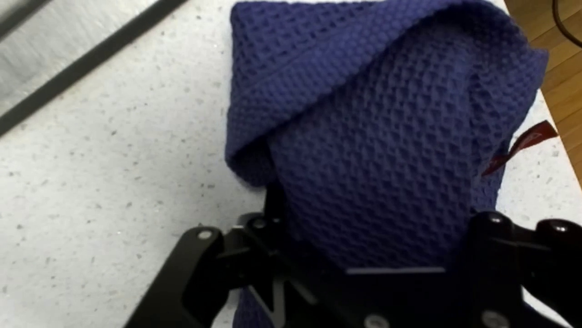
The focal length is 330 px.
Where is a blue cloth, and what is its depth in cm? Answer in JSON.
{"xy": [384, 87], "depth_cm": 11.9}
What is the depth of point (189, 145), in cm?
16.1
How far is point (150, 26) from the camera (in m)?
0.146
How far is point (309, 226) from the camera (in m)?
0.128
